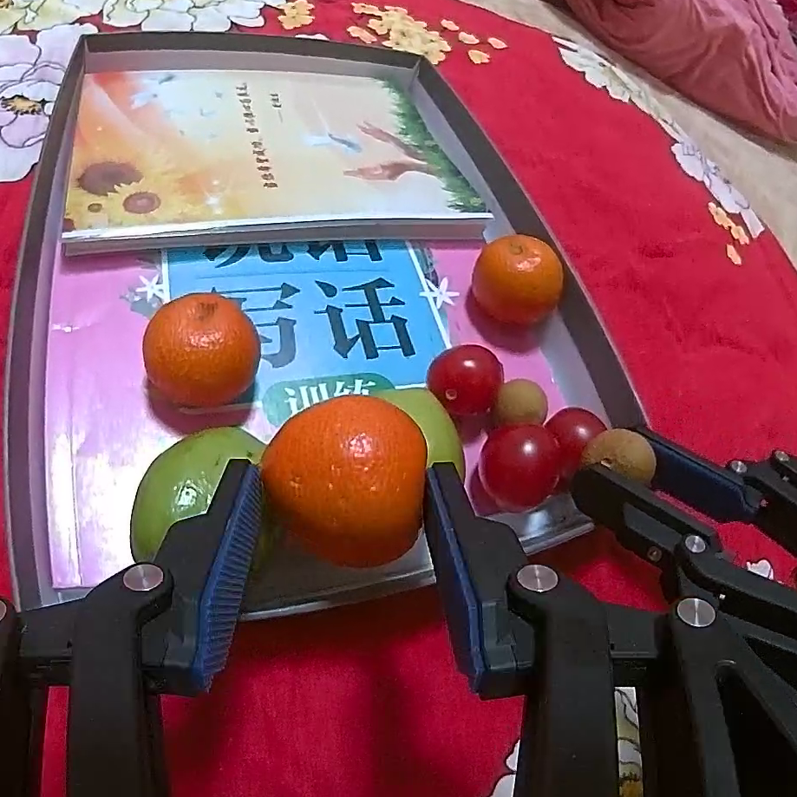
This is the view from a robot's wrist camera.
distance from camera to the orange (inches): 4
